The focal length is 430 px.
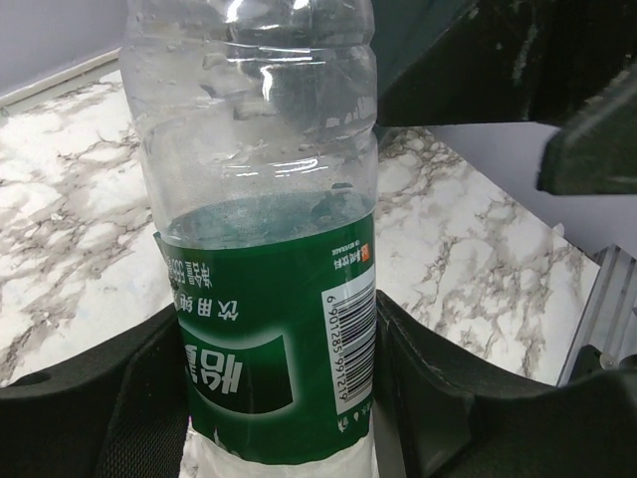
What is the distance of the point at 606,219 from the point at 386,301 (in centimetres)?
71.3

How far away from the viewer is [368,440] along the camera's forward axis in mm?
111

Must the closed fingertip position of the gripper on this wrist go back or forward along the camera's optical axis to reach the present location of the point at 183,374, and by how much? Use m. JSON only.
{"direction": "back", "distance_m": 0.036}

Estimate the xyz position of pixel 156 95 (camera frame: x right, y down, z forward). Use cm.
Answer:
(-3.3, -3.0, 8.8)

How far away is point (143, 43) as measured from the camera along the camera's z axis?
0.088m

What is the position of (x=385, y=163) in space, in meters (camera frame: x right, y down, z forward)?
(0.100, -0.112, 0.650)

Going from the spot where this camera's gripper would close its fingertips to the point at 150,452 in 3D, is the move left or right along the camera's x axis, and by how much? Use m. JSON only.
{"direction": "left", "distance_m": 0.023}

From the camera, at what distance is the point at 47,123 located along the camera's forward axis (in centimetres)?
50.4

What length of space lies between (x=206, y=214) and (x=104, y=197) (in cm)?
45.1

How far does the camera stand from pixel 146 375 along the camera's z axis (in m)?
0.087

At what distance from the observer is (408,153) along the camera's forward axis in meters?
0.676

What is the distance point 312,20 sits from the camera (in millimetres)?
83

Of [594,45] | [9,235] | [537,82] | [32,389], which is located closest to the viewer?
[32,389]

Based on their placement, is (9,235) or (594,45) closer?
(594,45)

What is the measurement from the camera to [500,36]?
0.176m

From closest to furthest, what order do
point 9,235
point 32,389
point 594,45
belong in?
1. point 32,389
2. point 594,45
3. point 9,235

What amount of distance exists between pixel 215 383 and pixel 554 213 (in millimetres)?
740

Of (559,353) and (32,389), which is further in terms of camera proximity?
(559,353)

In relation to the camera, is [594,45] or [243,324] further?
[594,45]

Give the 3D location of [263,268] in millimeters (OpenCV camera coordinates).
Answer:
(-11, 6, 88)

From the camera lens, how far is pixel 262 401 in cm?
9.4

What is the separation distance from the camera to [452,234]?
619 millimetres

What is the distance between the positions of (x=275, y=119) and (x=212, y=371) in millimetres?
57

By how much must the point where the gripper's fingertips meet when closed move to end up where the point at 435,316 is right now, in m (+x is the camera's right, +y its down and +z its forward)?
(0.157, 0.076, 0.392)

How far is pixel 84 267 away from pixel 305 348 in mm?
415

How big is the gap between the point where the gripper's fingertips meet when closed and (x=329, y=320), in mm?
56

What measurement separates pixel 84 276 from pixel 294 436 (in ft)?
1.335
